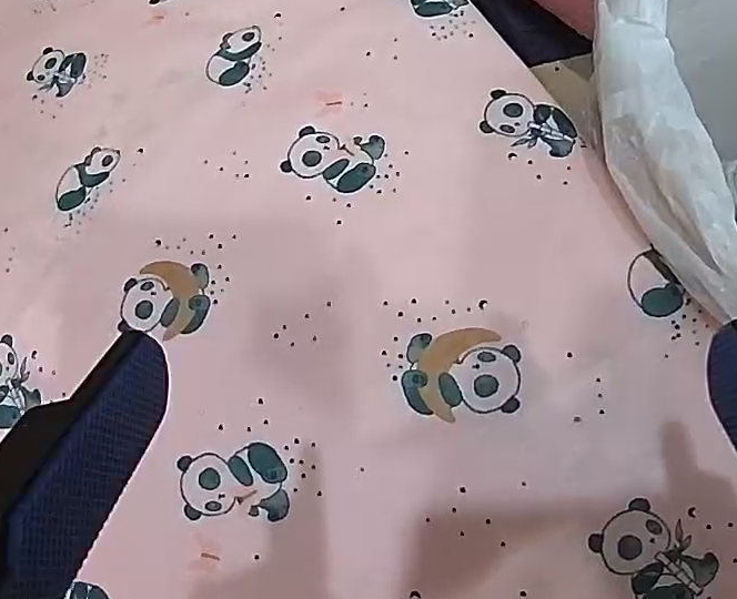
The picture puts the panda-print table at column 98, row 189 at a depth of 25.4 centimeters.
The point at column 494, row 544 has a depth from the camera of 18.1 centimeters.
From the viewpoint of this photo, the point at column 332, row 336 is 21.4 centimeters away.
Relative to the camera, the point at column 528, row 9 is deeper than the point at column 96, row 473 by 42.2 centimeters.
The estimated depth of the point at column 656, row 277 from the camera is 19.9 centimeters.
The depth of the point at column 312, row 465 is 20.0 centimeters.
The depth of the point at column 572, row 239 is 21.0 centimeters.
